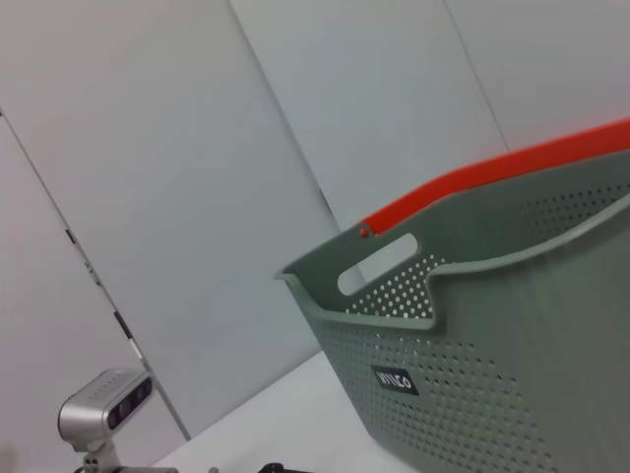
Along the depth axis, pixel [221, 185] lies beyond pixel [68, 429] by 416mm.
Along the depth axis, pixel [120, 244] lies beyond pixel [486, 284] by 553mm.
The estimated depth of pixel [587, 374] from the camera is 301mm.
